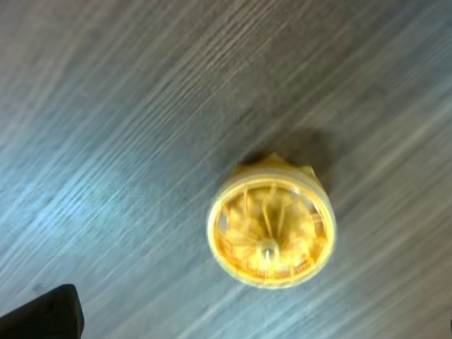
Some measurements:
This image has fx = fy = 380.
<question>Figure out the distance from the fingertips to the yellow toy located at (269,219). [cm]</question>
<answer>5.3 centimeters in a straight line.</answer>
